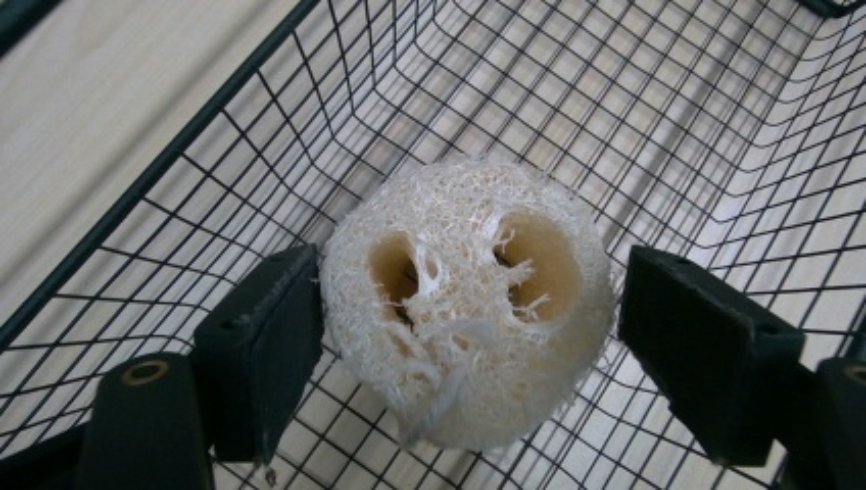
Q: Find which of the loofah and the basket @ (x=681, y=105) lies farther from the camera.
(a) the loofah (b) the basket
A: b
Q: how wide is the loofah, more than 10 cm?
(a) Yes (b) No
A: b
